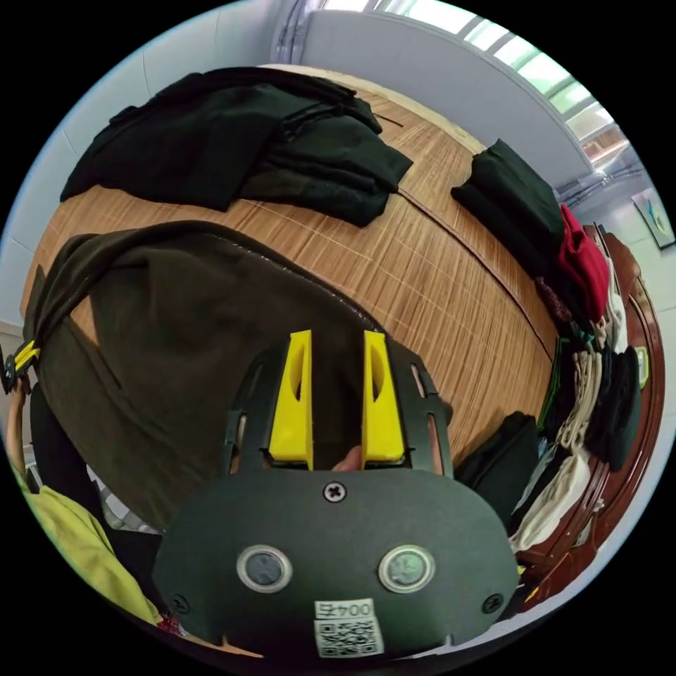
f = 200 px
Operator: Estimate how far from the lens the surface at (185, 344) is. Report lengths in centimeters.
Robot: 19.9 centimeters
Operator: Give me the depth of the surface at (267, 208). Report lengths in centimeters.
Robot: 26.8 centimeters
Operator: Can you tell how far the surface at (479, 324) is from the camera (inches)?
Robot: 13.1 inches
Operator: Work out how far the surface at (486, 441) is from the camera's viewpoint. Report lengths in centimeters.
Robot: 30.1 centimeters
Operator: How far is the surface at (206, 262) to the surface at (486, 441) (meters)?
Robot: 0.572 meters
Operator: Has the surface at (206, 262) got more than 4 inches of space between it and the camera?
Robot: Yep
